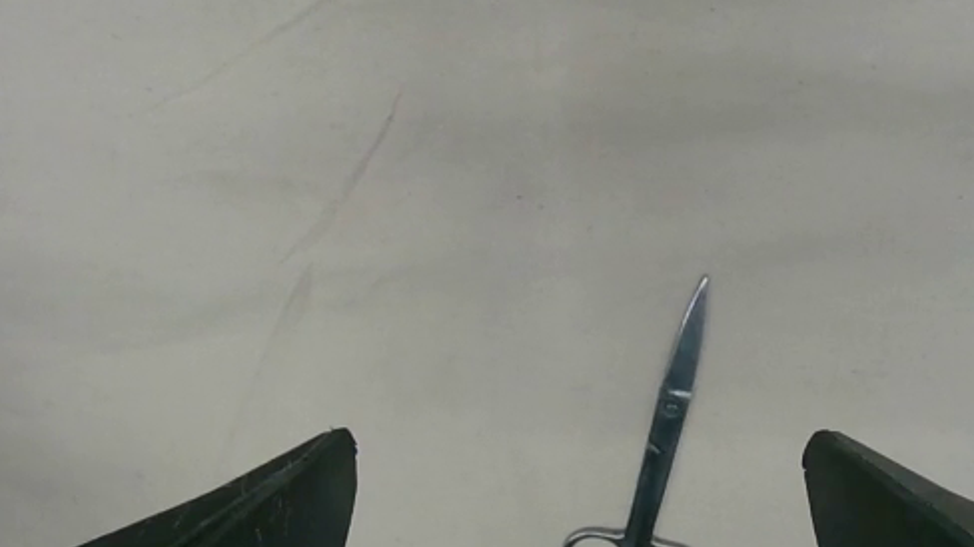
how far is the hand from the thin silver instrument located at x=635, y=542 at the finger tips
Use inches.
Answer:
roughly 6.0 inches
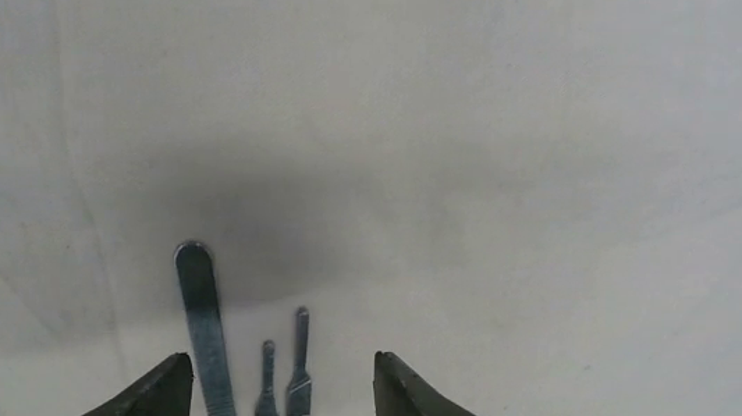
how far is the hand from the thin silver instrument located at x=191, y=255 at the finger tips
Use inches.
Answer:
roughly 1.7 inches
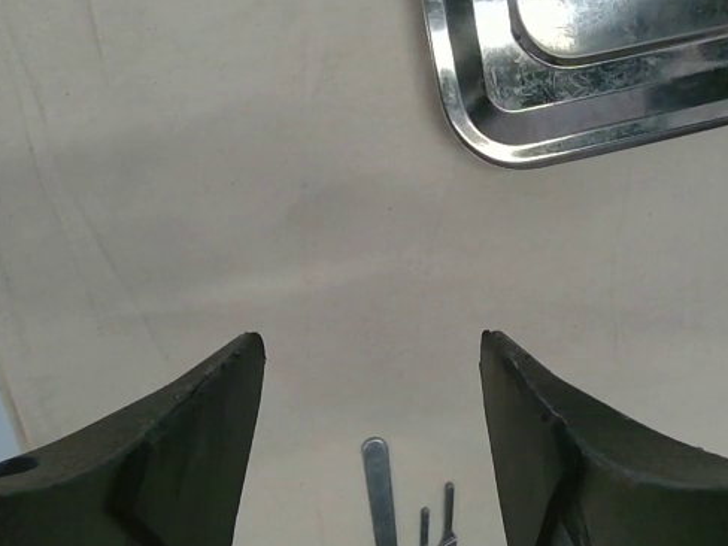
how far is the hand from the thin silver instrument located at x=373, y=448 at the finger tips
Use inches.
Answer:
roughly 5.2 inches
